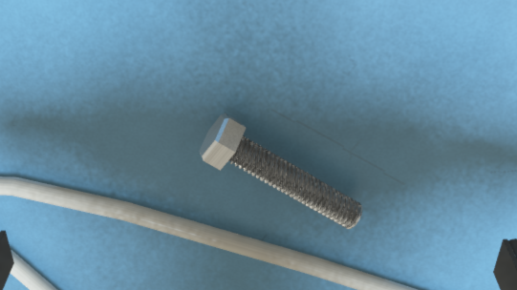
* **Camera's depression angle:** 52°
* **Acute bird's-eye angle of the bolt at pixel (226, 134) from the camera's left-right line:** 33°
